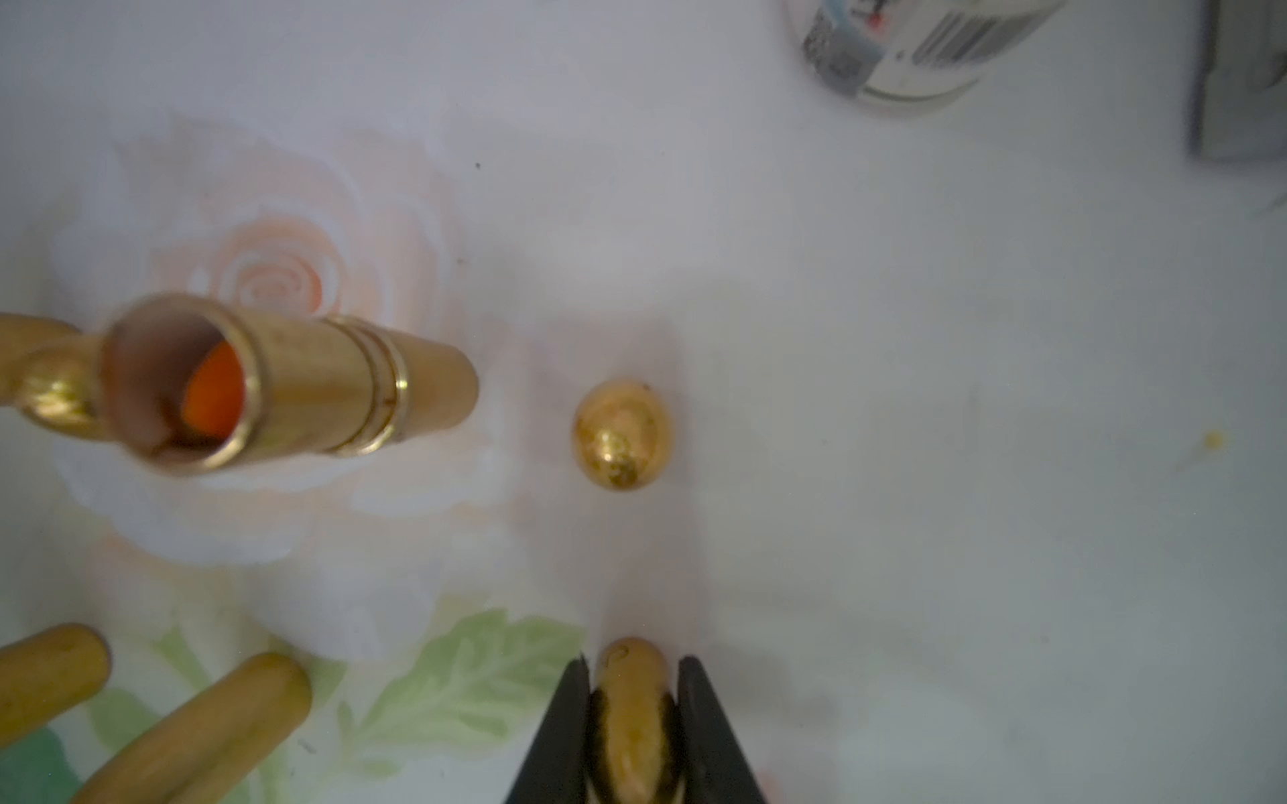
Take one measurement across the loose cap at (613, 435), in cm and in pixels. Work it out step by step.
True size ≈ 1.6 cm
Edges: (572, 435), (673, 435)
Size in the image = 673 - 572 = 101 px
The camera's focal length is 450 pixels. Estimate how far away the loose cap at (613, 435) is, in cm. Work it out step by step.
Depth = focal length · true size / size in the image = 450 · 1.6 / 101 = 7.1 cm
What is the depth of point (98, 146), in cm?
9.9
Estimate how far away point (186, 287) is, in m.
0.10
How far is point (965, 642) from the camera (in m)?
0.10
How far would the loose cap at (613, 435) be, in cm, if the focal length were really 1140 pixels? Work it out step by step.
Depth = focal length · true size / size in the image = 1140 · 1.6 / 101 = 18.1 cm
